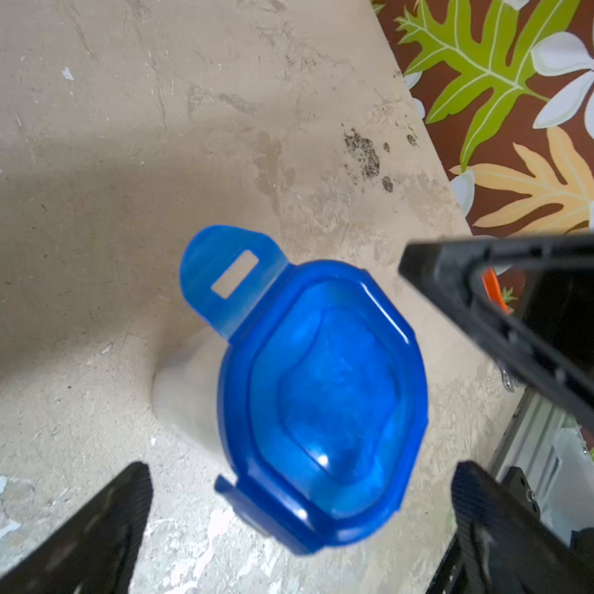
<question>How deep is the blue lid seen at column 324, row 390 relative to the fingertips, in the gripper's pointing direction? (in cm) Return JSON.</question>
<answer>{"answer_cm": 2.0}</answer>
